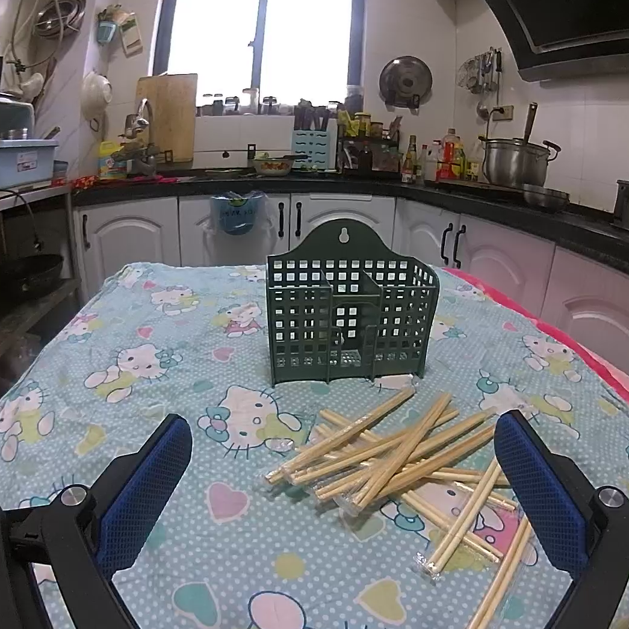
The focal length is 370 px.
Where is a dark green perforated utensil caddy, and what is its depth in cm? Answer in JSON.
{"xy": [350, 306], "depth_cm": 37.5}
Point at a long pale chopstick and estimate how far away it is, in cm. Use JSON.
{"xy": [510, 564], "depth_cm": 18.1}
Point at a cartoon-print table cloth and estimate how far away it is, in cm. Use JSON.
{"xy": [279, 602], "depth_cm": 16.4}
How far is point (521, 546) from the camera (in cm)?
19.3
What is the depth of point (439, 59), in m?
1.67
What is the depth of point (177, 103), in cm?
146.9
